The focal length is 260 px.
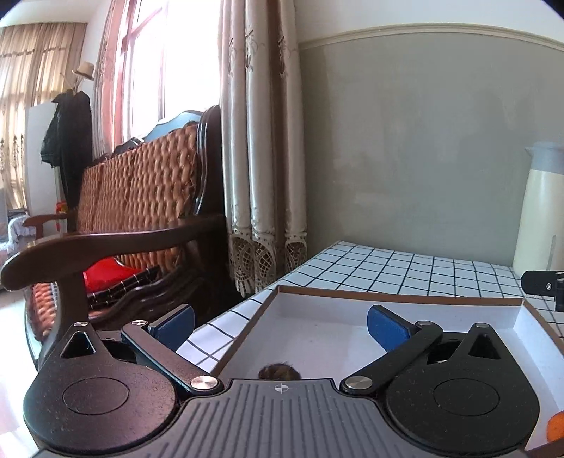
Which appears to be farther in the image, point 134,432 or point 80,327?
point 80,327

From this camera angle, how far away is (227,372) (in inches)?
7.64

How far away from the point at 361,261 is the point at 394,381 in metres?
0.477

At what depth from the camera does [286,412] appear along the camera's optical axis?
0.168 ft

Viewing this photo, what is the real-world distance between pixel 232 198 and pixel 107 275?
50.4 centimetres

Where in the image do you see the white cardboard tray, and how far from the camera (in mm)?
(317, 335), 288 mm

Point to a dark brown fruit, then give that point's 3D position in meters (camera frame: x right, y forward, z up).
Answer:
(280, 372), at (0.000, 0.201, -0.107)

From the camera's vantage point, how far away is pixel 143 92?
1284 mm

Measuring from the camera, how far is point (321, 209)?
2.239ft

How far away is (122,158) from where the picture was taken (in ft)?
3.459

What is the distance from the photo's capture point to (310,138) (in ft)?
2.140

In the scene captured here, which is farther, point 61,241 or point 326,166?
point 326,166

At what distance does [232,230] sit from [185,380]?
2.010 feet

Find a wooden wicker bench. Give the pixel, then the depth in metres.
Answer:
[116, 218], 1.018 metres

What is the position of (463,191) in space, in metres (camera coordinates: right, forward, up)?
(0.401, 0.470, 0.114)

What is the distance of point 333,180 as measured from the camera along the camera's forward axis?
64.5 cm

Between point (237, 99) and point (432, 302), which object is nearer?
point (432, 302)

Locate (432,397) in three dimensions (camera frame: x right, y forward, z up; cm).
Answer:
(3.8, 4.9, -3.8)

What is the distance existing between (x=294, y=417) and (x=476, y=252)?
61.2 centimetres

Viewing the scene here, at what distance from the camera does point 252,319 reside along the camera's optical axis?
0.821ft
